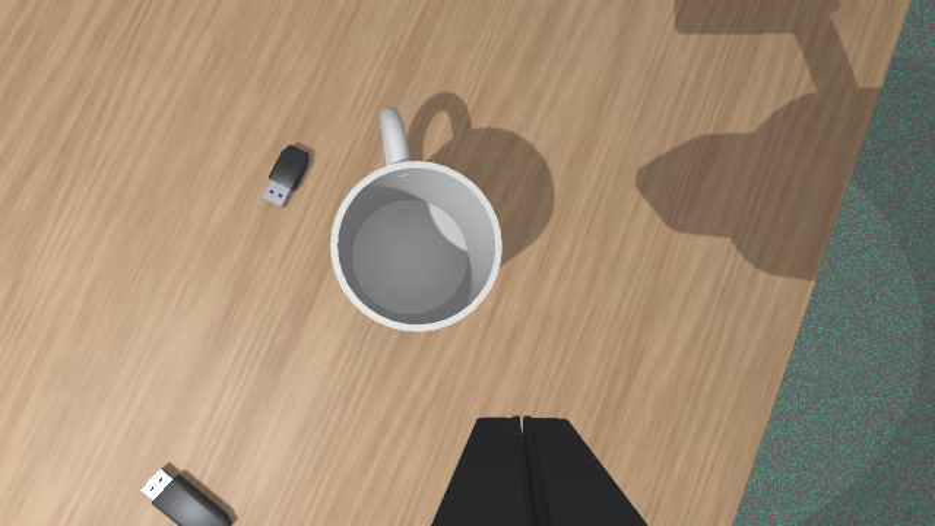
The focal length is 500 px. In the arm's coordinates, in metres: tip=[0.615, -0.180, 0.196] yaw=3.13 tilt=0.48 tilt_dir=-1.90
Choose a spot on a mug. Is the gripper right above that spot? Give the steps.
Mug: pixel (415, 240)
Spot straight below the gripper: (433, 334)
Offset right in the image ≈ -0.012 m
Offset up in the image ≈ 0.056 m
Image right, in the arm's axes = (cos(yaw), sin(yaw)) = (cos(3.13), sin(3.13)) = (-1.000, 0.012)
Image up, in the arm's axes = (-sin(yaw), cos(yaw)) = (-0.012, -1.000)
Move = offset right × image right + offset up × image up = -0.012 × (-1.000, 0.012) + 0.056 × (-0.012, -1.000) = (0.011, -0.056) m
Goal = tip + move = (0.615, -0.180) + (0.011, -0.056) = (0.626, -0.236) m
Distance to move = √(0.011² + (-0.056)²) = 0.057 m
Lined up (within 0.02 m)? 0.057 ≥ 0.02, so no
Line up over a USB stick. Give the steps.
USB stick: pixel (287, 176)
Spot straight below the gripper: (433, 334)
Offset right in the image ≈ -0.086 m
Offset up in the image ≈ 0.092 m
Image right, in the arm's axes = (cos(yaw), sin(yaw)) = (cos(3.13), sin(3.13)) = (-1.000, 0.012)
Image up, in the arm's axes = (-sin(yaw), cos(yaw)) = (-0.012, -1.000)
Move = offset right × image right + offset up × image up = -0.086 × (-1.000, 0.012) + 0.092 × (-0.012, -1.000) = (0.085, -0.093) m
Goal = tip + move = (0.615, -0.180) + (0.085, -0.093) = (0.700, -0.273) m
Distance to move = √(0.085² + (-0.093)²) = 0.126 m
Lined up already (within 0.02 m)? 0.126 ≥ 0.02, so no
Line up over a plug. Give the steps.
Plug: pixel (183, 501)
Spot straight below the gripper: (433, 334)
Offset right in the image ≈ -0.136 m
Offset up in the image ≈ -0.089 m
Image right, in the arm's axes = (cos(yaw), sin(yaw)) = (cos(3.13), sin(3.13)) = (-1.000, 0.012)
Image up, in the arm's axes = (-sin(yaw), cos(yaw)) = (-0.012, -1.000)
Move = offset right × image right + offset up × image up = -0.136 × (-1.000, 0.012) + (-0.089) × (-0.012, -1.000) = (0.137, 0.087) m
Goal = tip + move = (0.615, -0.180) + (0.137, 0.087) = (0.752, -0.093) m
Distance to move = √(0.137² + 0.087²) = 0.162 m
Lined up already (within 0.02 m)? 0.162 ≥ 0.02, so no
